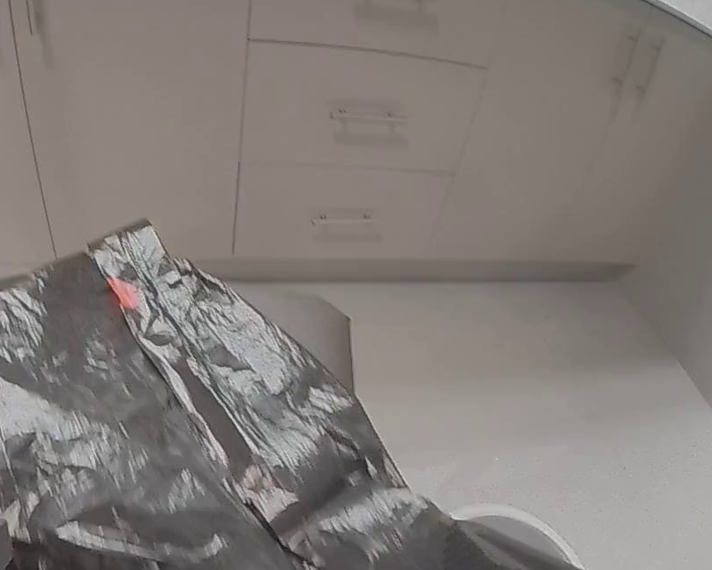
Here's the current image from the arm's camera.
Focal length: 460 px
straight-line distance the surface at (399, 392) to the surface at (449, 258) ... 39 centimetres
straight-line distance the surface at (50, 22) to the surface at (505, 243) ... 110 centimetres
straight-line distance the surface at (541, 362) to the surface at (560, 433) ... 20 centimetres
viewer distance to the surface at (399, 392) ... 94 centimetres
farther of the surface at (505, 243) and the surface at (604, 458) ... The surface at (505, 243)
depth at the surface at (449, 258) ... 117 centimetres
